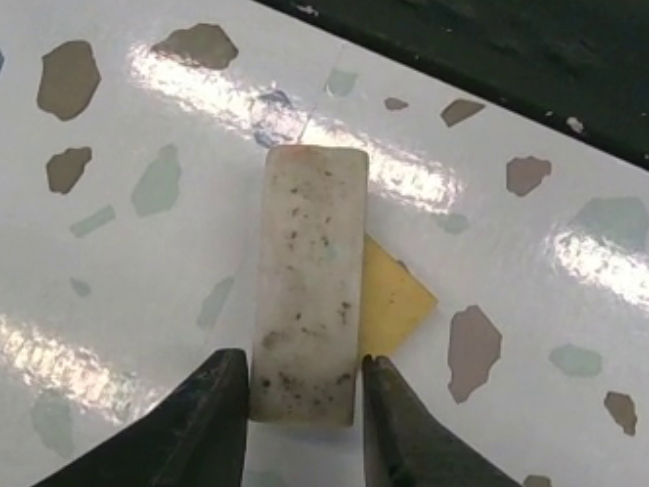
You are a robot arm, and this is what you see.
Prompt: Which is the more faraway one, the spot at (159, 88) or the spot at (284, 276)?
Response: The spot at (159, 88) is the more distant one.

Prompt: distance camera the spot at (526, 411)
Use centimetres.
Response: Roughly 16.7cm from the viewpoint.

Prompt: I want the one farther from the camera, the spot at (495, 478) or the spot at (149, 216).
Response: The spot at (149, 216) is farther.

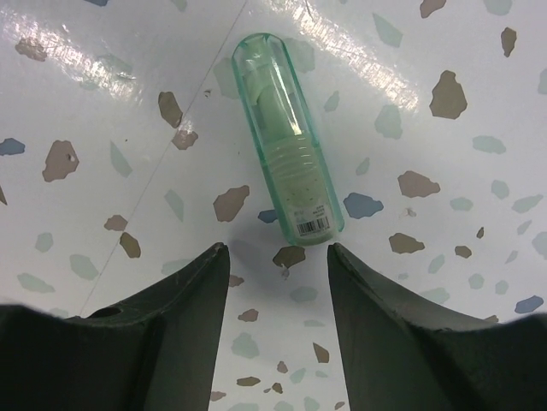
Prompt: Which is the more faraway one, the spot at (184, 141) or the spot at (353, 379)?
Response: The spot at (184, 141) is the more distant one.

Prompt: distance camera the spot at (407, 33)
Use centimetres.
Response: Roughly 12.5cm from the viewpoint.

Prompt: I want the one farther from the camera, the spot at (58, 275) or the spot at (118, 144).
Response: The spot at (58, 275) is farther.

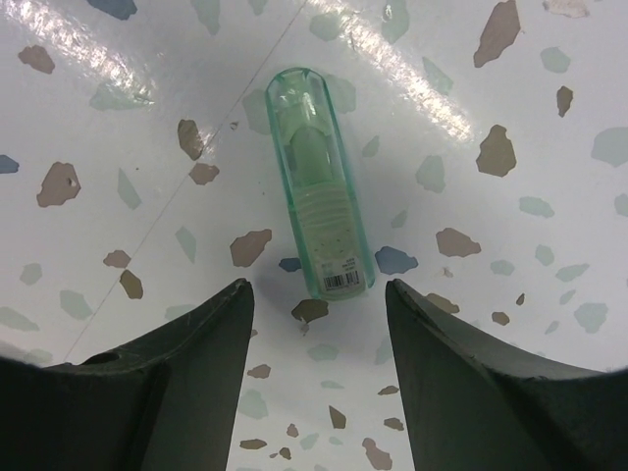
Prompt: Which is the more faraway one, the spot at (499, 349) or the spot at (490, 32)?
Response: The spot at (490, 32) is the more distant one.

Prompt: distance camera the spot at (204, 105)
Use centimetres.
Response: Roughly 13.0cm from the viewpoint.

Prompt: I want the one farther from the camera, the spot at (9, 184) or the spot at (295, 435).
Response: The spot at (295, 435) is farther.

